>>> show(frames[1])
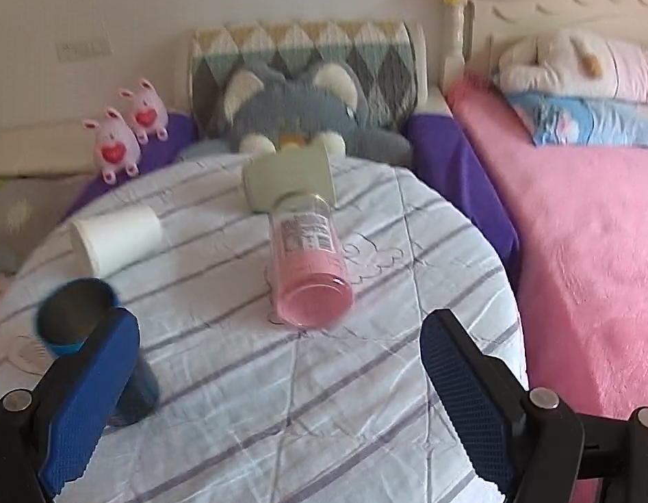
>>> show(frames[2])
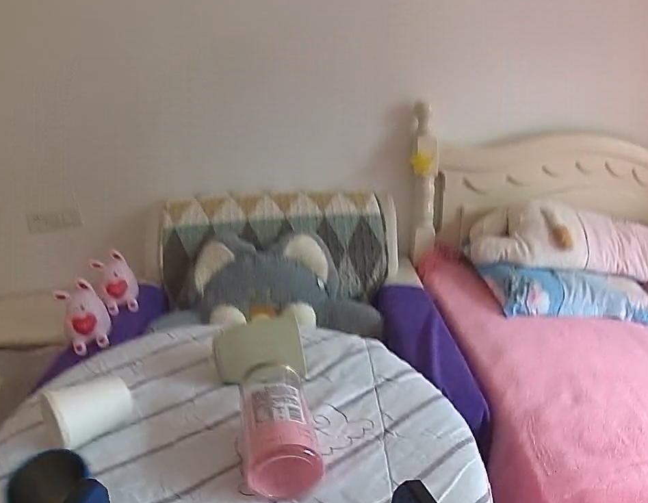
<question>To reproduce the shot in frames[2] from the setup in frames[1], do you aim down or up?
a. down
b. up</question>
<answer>b</answer>
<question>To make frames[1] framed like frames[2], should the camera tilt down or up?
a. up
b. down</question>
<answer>a</answer>
